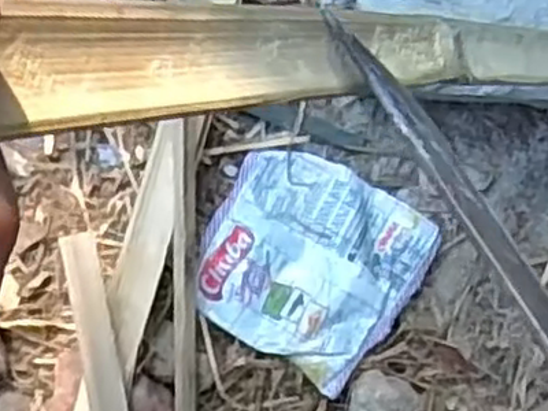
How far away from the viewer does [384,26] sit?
0.314 meters

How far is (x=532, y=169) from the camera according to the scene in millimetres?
566

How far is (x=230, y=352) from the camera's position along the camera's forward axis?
549 mm

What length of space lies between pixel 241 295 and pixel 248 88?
0.307m

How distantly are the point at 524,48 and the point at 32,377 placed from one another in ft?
1.150

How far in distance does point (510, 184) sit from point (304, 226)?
13.7 centimetres

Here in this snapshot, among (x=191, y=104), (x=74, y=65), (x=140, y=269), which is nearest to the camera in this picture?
(x=74, y=65)

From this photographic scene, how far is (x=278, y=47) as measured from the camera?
26.3 centimetres

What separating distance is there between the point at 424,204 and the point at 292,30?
1.024 feet

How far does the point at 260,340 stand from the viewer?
1.783 ft

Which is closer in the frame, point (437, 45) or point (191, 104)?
point (191, 104)

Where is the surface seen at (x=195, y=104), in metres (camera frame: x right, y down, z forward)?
(-0.020, -0.026, 0.228)

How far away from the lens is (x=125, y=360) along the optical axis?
20.17 inches

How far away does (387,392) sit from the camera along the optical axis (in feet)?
1.728

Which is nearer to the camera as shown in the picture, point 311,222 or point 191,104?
point 191,104

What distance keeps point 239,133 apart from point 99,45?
1.163 ft

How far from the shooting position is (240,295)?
0.542m

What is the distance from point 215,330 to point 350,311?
8.2 cm

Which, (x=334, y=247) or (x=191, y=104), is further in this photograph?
(x=334, y=247)

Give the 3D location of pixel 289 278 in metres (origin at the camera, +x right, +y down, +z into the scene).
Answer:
(0.010, 0.045, 0.547)

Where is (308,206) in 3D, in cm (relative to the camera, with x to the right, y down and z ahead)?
(2.2, 0.0, 55.1)

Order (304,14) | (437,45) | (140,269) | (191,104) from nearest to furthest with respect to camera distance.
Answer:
1. (191,104)
2. (304,14)
3. (437,45)
4. (140,269)

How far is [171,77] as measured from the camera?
0.223 meters
